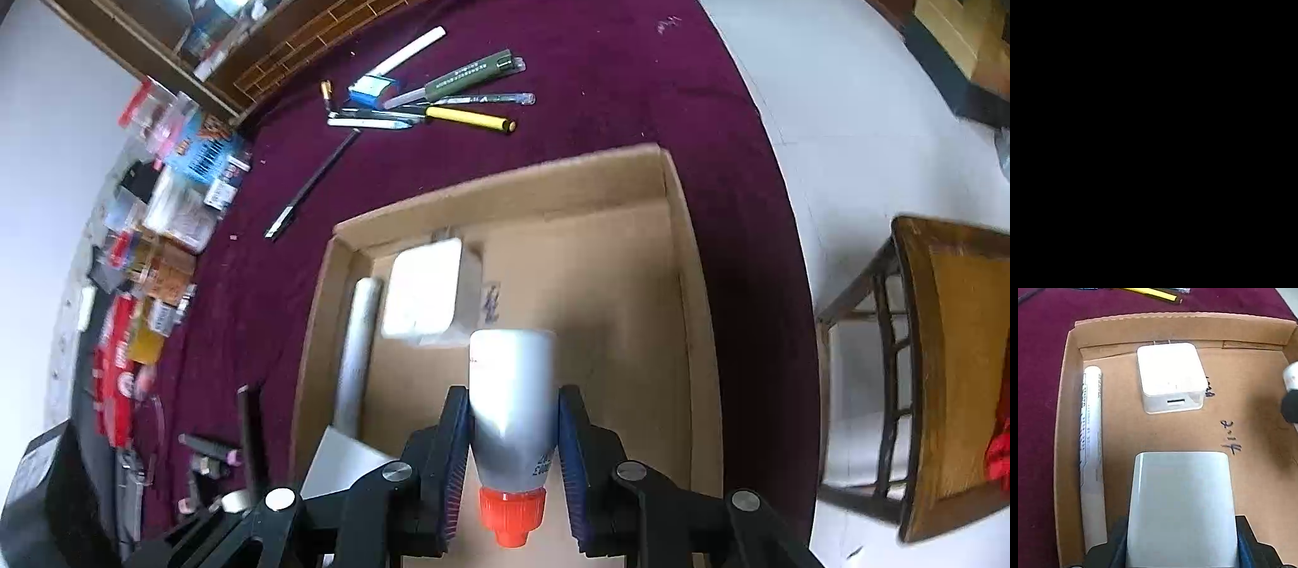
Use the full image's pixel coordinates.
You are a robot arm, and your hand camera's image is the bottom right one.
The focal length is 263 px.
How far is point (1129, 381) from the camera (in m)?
0.199
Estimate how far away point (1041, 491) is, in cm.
16.0
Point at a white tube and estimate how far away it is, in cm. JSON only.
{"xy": [1091, 446], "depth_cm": 16.2}
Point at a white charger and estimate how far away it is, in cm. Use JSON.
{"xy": [1181, 510], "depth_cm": 10.3}
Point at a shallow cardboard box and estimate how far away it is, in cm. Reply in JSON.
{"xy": [1279, 322], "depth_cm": 20.8}
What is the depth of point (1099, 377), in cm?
18.7
